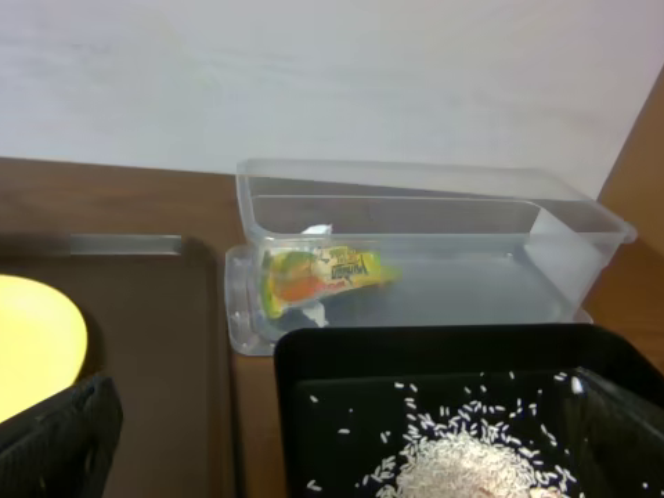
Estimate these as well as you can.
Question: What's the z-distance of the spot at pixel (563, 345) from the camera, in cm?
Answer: 34.9

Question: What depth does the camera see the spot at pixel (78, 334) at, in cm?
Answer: 31.3

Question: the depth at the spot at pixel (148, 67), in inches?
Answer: 20.6

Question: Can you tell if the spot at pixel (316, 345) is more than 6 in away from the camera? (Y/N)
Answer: Y

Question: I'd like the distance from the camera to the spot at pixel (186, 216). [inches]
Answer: 19.3

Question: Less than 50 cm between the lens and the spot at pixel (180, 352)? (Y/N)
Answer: Y

